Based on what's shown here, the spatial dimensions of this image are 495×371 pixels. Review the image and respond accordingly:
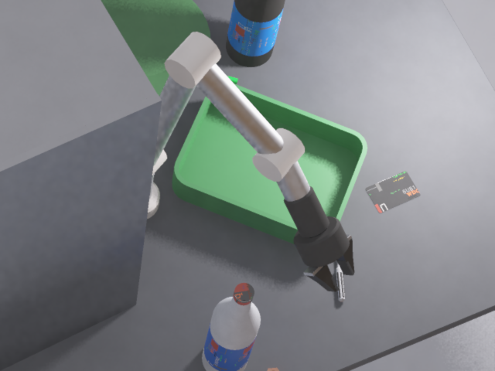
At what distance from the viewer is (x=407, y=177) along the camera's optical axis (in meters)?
2.692

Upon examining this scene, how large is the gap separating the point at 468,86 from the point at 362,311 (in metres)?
0.505

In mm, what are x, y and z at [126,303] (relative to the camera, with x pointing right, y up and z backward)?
(-201, -196, -2496)

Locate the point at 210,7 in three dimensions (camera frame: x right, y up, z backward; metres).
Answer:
(-0.069, 0.333, -2.802)

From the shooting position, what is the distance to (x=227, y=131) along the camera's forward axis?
105.83 inches

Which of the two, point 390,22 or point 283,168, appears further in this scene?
point 390,22

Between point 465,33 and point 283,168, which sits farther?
point 465,33

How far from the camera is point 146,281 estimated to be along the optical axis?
2549 millimetres

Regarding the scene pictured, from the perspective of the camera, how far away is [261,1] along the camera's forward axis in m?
2.555

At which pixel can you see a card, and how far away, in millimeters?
(392, 192), 2675 millimeters

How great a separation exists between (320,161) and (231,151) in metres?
0.160

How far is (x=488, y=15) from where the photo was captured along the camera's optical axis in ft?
12.881

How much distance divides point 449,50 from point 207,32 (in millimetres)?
458

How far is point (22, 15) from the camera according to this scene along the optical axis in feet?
6.304

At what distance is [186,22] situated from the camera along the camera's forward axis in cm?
277.0

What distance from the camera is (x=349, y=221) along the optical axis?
264.1 centimetres

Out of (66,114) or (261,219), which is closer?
(66,114)

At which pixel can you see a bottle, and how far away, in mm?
(232, 331), 2309 mm

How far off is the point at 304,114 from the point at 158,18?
1.124 ft
